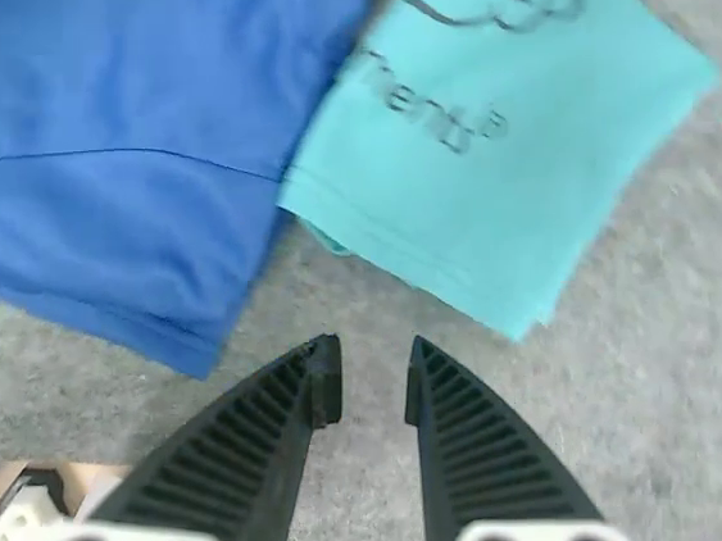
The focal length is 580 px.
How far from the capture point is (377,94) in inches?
9.32

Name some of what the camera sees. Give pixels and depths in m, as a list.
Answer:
- teal shirt (525, 132): 0.251 m

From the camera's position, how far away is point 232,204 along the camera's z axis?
0.247 m

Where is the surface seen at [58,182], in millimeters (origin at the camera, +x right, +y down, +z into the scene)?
(-119, -35, 234)

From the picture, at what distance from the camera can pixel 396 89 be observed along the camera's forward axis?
0.785 ft

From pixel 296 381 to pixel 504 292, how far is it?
15.3cm

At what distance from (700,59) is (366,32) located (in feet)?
0.489

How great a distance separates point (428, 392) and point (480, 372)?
7.25 inches

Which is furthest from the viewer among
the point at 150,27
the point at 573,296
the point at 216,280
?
the point at 573,296

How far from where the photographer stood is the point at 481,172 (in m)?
0.250

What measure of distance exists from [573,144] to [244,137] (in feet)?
0.466

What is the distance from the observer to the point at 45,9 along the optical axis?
22.7cm

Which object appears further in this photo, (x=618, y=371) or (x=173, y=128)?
(x=618, y=371)

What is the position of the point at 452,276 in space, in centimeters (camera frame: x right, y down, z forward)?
(3.9, 0.2, 24.6)

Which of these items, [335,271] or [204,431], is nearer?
[204,431]

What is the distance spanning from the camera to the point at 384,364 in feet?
0.918

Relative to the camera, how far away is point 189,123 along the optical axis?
23.5 cm

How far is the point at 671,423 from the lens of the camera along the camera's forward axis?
31.5 centimetres
